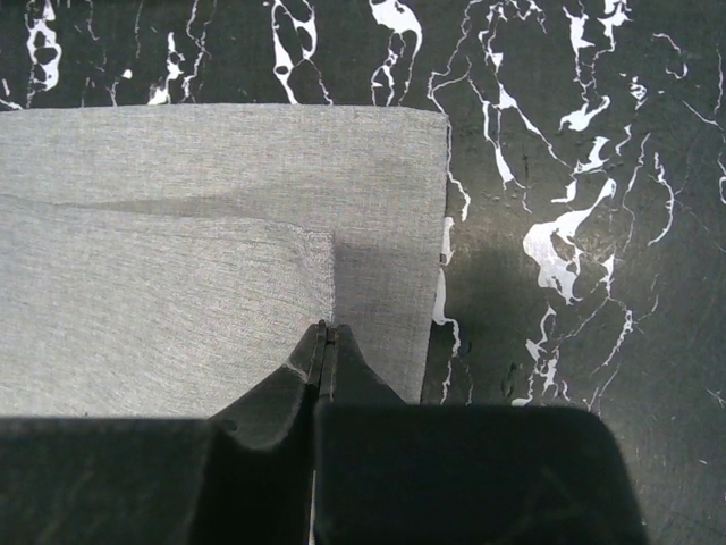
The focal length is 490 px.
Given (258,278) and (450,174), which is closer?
(450,174)

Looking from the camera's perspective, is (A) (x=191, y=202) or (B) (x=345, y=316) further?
(A) (x=191, y=202)

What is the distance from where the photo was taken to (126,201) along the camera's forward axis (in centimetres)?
28.3

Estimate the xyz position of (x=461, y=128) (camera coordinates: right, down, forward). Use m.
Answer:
(0.047, -0.069, 0.239)

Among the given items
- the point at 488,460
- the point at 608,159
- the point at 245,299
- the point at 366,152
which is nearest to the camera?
the point at 488,460

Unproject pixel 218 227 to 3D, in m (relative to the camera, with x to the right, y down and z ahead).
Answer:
(-0.080, -0.025, 0.270)

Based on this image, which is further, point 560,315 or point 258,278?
point 258,278

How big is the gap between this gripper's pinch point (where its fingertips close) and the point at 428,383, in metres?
0.110

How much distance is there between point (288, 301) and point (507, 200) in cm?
12.2

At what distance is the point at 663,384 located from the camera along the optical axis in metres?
0.219

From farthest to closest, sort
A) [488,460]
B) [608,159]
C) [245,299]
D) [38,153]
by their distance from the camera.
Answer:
[38,153] → [245,299] → [608,159] → [488,460]

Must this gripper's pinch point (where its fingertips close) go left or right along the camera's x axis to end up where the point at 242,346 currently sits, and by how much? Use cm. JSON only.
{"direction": "left", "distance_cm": 5.6}

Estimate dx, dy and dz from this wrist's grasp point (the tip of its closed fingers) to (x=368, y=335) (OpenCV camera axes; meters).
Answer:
(0.014, 0.013, 0.102)

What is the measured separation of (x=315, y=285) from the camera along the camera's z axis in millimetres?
257

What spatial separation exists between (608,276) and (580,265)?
13 millimetres

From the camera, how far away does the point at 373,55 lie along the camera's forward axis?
248 millimetres

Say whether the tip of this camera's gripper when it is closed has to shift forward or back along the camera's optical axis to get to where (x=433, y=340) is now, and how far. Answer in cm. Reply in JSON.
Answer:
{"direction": "forward", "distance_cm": 9.4}

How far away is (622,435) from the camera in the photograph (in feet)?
0.734

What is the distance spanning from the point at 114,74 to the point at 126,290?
12.7 cm

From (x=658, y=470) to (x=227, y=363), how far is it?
218 millimetres

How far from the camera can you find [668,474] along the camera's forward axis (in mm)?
219

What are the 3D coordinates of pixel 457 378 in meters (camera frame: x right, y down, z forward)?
(0.046, 0.052, 0.241)

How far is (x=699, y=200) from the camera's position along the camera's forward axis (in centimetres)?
21.5

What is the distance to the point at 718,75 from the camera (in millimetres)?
213

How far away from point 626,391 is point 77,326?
30.3 cm

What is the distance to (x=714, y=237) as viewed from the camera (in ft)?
0.701

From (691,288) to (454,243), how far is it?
0.104m
